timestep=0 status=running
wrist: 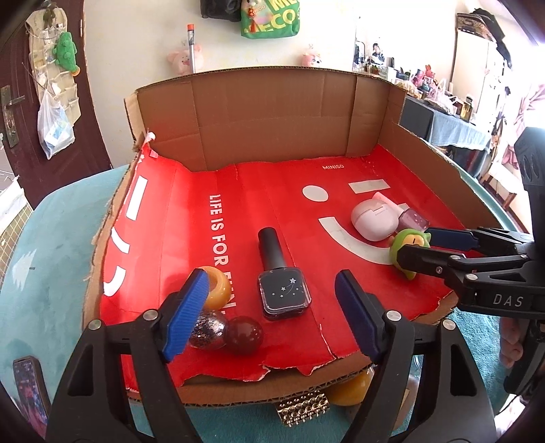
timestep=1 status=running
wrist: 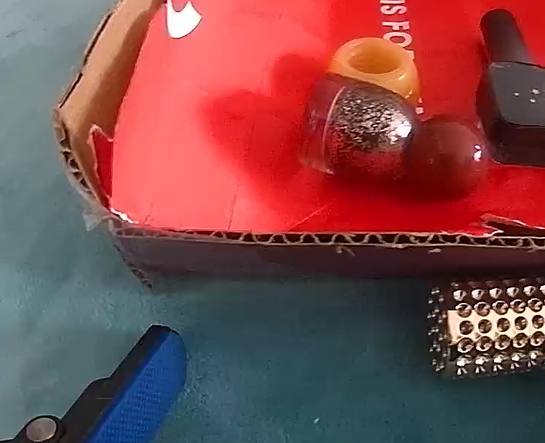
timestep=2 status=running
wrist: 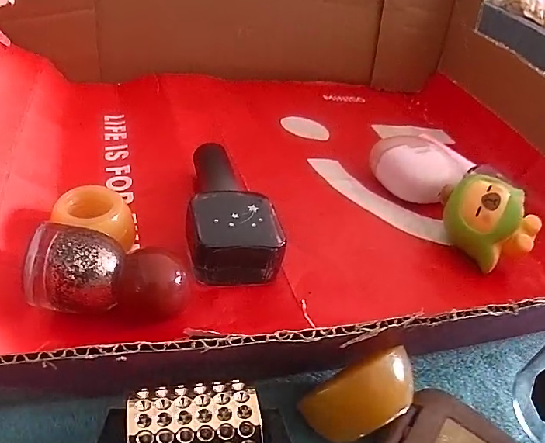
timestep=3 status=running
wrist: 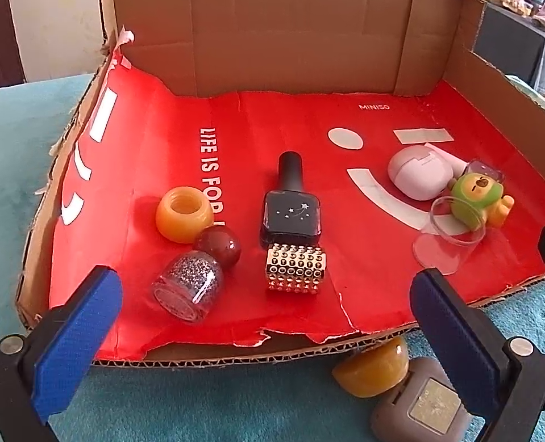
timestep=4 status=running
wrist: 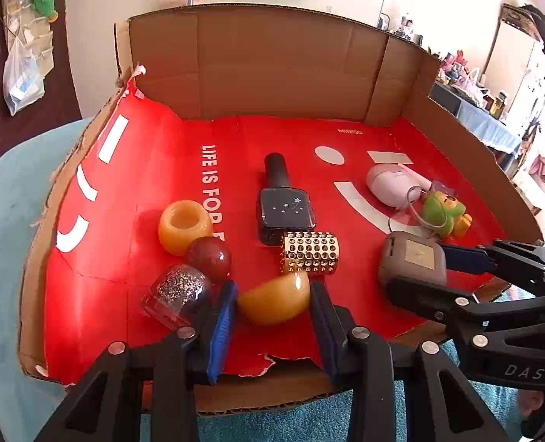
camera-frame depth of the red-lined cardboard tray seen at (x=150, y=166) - 17 centimetres.
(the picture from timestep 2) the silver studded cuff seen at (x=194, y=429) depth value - 9 centimetres.
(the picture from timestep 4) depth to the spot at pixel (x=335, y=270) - 13 centimetres.
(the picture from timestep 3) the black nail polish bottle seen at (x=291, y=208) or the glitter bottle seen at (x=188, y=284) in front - The glitter bottle.
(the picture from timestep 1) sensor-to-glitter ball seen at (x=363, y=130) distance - 13 centimetres.
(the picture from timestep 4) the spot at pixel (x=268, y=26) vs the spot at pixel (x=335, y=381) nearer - The spot at pixel (x=335, y=381).
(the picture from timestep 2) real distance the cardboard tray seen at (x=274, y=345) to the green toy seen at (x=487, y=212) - 14 centimetres.
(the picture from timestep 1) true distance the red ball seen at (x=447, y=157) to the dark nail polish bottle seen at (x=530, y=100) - 4 centimetres.
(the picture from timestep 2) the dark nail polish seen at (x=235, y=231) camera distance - 18 centimetres.
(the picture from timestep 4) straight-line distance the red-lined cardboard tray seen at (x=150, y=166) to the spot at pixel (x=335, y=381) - 18 centimetres.
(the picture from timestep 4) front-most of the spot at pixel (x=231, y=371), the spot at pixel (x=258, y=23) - The spot at pixel (x=231, y=371).
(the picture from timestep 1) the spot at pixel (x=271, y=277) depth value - 13 centimetres.
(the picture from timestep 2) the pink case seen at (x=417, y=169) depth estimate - 24 centimetres.
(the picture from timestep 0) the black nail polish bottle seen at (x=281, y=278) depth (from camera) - 15 centimetres.
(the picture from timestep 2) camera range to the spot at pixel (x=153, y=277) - 15 centimetres.
